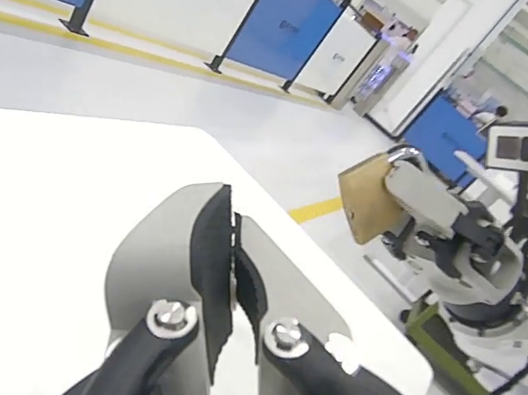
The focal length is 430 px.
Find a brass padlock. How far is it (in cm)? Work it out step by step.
Location: (365, 200)
Edge pixels: (359, 162), (384, 234)
Size in the image = √((384 - 359)² + (234 - 162)²) = 76 px
Actual size ≈ 4.7 cm
Distance = focal length · actual size / size in the image = 430 · 4.7 / 76 = 26.6 cm
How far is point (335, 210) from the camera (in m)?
2.924
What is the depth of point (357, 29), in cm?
481.2
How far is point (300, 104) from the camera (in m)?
4.501
